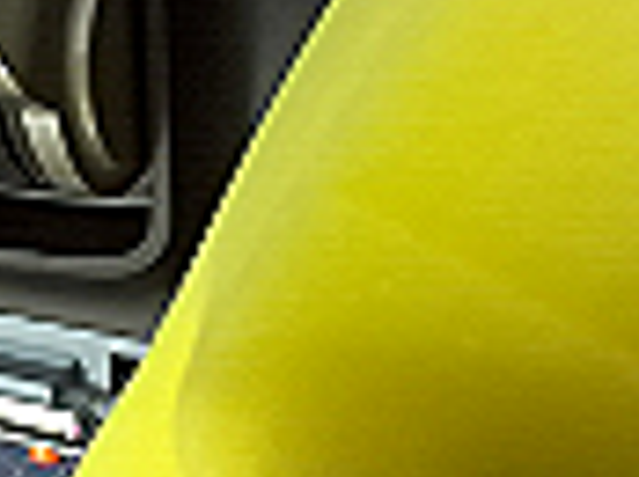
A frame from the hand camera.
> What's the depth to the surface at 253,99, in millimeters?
314
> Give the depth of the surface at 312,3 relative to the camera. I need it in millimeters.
297
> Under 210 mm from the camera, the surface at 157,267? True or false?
False
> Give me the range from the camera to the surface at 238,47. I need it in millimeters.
307
